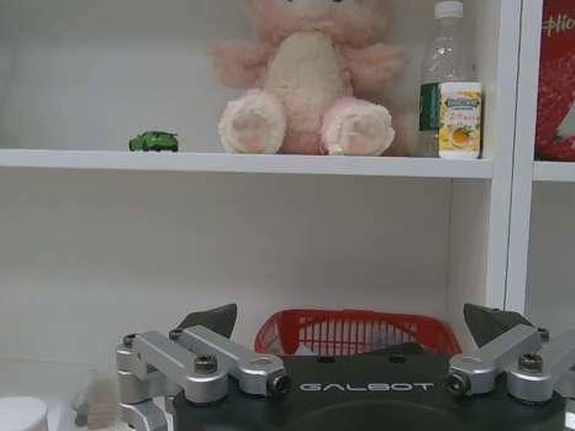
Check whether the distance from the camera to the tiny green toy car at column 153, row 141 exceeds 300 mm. Yes
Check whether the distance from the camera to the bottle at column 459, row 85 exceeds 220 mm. Yes
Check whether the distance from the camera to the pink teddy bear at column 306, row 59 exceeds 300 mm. Yes
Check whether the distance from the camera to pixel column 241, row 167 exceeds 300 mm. Yes
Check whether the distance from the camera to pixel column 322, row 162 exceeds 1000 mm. No
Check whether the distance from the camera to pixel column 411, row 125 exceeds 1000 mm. No
